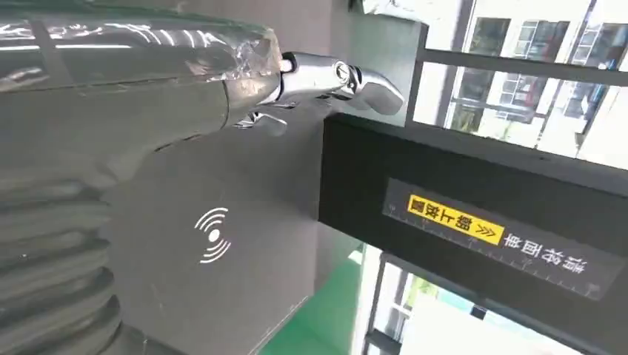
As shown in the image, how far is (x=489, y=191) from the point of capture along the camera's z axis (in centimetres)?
28.8

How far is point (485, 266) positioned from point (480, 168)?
10.0 cm

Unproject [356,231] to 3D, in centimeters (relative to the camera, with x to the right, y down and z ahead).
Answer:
(5.5, 6.5, 40.1)

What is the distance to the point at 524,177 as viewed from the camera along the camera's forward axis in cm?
26.7

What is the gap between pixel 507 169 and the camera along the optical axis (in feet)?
0.894

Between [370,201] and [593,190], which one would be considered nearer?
[593,190]

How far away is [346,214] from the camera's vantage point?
403 mm

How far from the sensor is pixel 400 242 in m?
0.366

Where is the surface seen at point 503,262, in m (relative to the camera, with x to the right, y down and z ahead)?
(0.180, 0.078, 0.300)

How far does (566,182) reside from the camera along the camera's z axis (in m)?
0.250

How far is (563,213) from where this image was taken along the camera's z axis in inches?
10.15

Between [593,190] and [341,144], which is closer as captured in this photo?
[593,190]

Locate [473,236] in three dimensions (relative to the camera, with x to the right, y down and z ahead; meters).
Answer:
(0.156, 0.055, 0.311)

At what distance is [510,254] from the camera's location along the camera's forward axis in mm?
294

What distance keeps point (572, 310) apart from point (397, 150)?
0.678ft

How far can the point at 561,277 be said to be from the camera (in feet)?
0.897

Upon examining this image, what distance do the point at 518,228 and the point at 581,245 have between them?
1.75 inches

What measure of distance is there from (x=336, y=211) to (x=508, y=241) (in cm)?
19.1

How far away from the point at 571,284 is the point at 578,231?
0.051 m
